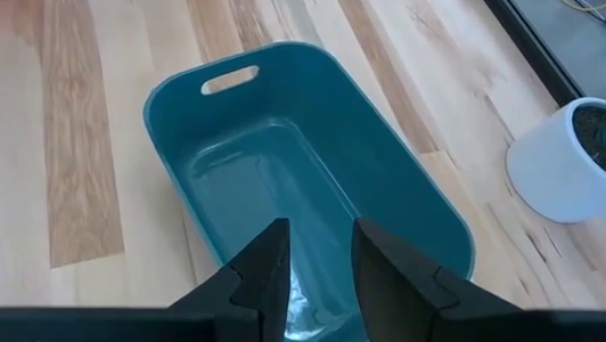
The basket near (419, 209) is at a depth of 264 millimeters.
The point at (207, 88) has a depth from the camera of 302 millimeters.
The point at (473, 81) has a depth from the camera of 441 millimeters.
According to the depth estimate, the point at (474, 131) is 403 millimeters from the camera.
